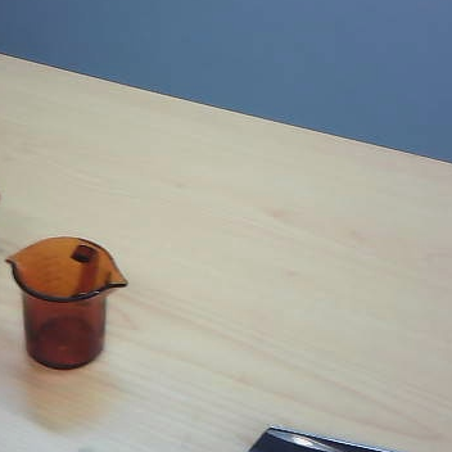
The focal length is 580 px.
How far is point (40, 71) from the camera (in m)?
0.74
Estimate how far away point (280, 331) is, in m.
0.40
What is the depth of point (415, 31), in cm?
57.1
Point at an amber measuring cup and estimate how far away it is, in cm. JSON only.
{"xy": [66, 276], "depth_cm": 36.0}
